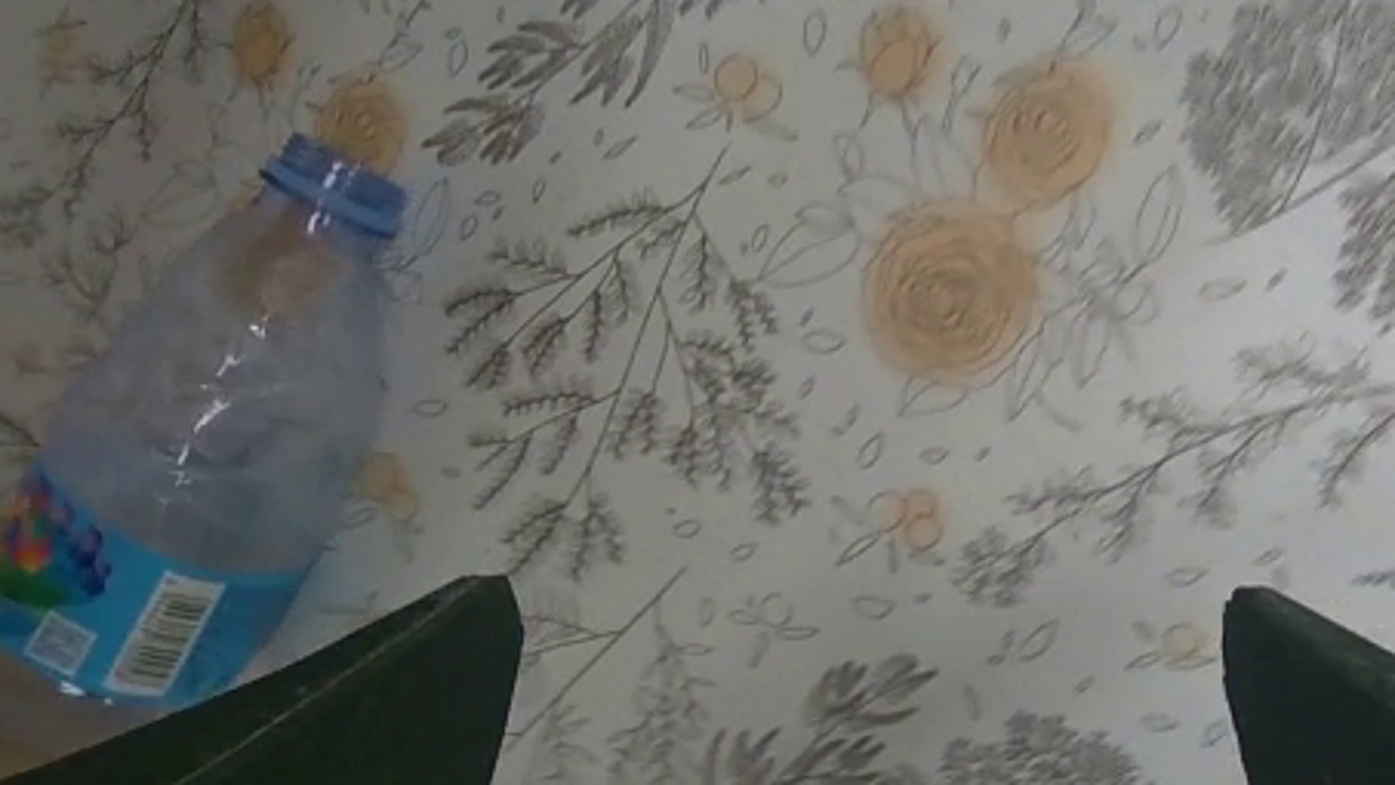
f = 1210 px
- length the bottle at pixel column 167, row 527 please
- I make the bottle at pixel column 167, row 527 about 6.7 in.
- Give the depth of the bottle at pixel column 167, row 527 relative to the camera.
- Somewhere near 11.0 in.
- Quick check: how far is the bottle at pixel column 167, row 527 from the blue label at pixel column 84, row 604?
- Approximately 1.0 in.
